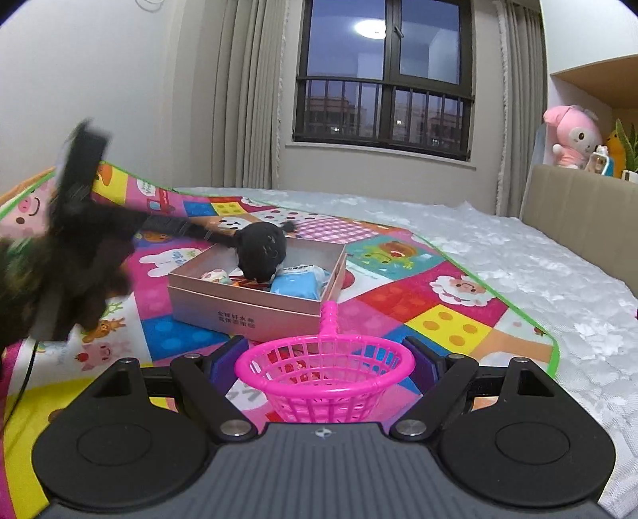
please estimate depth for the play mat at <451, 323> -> 39.3 cm
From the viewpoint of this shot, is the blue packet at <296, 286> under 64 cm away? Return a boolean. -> true
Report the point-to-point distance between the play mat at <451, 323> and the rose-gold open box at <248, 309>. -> 27.6 cm
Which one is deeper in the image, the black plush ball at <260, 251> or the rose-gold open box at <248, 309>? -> the black plush ball
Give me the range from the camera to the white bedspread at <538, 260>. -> 71.1 cm
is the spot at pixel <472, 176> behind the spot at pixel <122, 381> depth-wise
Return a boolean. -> true
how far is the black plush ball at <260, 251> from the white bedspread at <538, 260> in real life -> 78.3 cm
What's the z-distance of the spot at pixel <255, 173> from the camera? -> 211.8 cm
